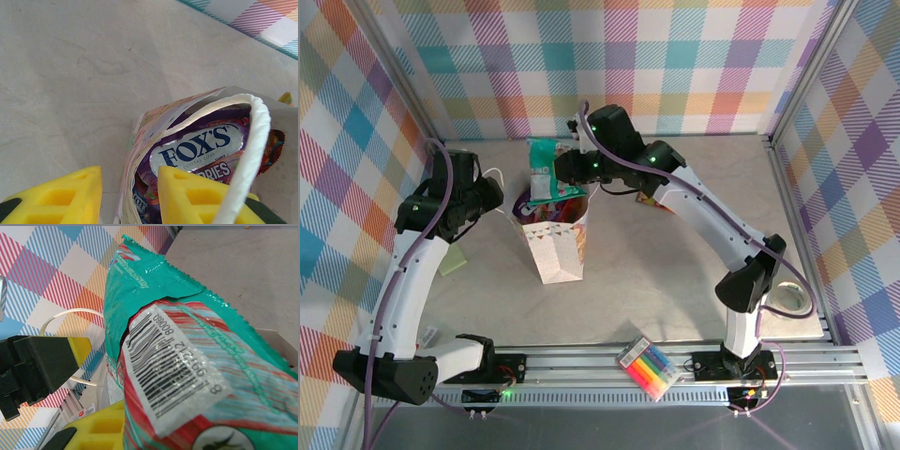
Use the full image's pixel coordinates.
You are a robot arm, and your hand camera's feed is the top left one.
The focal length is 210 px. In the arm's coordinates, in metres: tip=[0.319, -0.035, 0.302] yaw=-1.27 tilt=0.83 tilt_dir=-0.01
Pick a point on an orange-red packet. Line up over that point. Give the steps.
Orange-red packet: pixel (276, 146)
Where the gripper would land: (77, 170)
Offset right in the picture ≈ 0.207 m
Offset up in the picture ≈ 0.026 m
Picture right, in the arm's axes = (cos(yaw), sin(yaw)) = (cos(-1.27), sin(-1.27)) = (0.296, -0.955)
Picture up, in the arm's axes = (-sin(yaw), cos(yaw)) = (0.955, 0.296)
Move = offset right × picture right + offset up × picture up = 0.207 × (0.296, -0.955) + 0.026 × (0.955, 0.296) = (0.086, -0.190) m
New position = tip + move = (0.319, -0.035) + (0.086, -0.190) = (0.405, -0.225) m
Length of the move = √(0.086² + (-0.190)²) = 0.209 m
Lined up already (within 0.02 m)? 0.209 ≥ 0.02, so no
